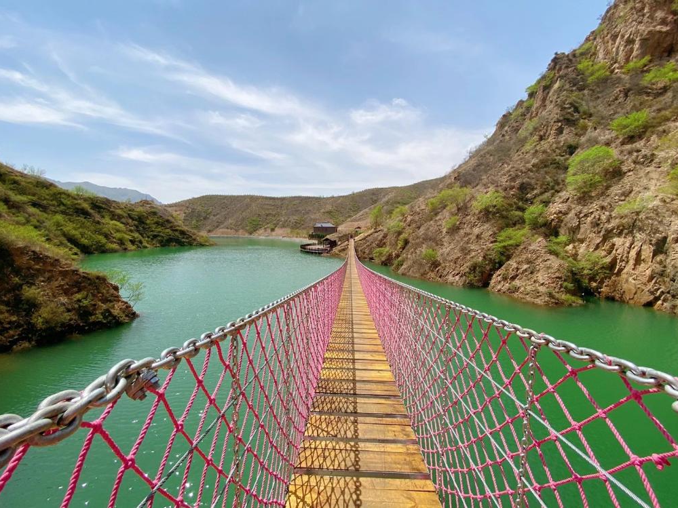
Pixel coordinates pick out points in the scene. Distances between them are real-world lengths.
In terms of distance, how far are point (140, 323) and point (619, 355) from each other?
47.3ft

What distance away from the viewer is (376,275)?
7003 mm

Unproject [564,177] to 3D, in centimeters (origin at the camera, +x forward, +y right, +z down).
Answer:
(1807, 1331, -452)

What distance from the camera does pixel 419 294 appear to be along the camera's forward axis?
3.60 m

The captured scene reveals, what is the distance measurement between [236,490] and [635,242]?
16.9 meters

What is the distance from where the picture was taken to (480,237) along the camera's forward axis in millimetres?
18839

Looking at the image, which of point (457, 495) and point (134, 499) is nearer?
point (457, 495)

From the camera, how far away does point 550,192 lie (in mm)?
17915

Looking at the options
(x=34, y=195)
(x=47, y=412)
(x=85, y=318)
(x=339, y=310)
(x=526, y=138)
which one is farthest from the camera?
(x=34, y=195)

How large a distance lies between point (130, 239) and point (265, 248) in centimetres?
1737

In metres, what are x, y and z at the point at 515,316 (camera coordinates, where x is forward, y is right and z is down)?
(11.47, 6.62, 2.34)

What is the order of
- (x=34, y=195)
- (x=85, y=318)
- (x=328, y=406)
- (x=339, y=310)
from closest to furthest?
(x=328, y=406) → (x=339, y=310) → (x=85, y=318) → (x=34, y=195)

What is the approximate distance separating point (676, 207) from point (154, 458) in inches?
712

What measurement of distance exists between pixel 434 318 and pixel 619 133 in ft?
67.9

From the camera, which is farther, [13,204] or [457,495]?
[13,204]

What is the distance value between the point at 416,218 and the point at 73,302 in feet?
81.2

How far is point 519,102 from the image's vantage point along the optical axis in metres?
31.5

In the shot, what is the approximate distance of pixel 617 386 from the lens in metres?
6.17

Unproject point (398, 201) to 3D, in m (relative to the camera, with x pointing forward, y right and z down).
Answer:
(61.18, 11.97, -10.42)

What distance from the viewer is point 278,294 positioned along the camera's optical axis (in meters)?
15.2

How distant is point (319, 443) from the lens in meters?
2.62

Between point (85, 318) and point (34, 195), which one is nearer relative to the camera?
point (85, 318)

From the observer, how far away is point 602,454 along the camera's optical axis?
4266mm
